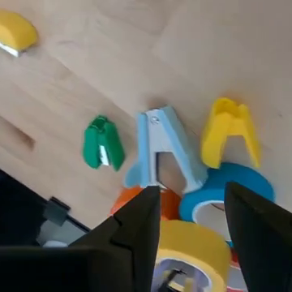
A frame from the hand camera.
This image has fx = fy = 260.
The lateral correction needed for the blue roll near (217, 180) is to the right.
The forward offset of the blue roll near (217, 180) from the gripper's fingertips along the gripper's pointing direction is 5.0 centimetres.
For the fingertips to be even with the yellow roll near (189, 248), the arm must advance 4.3 centimetres.
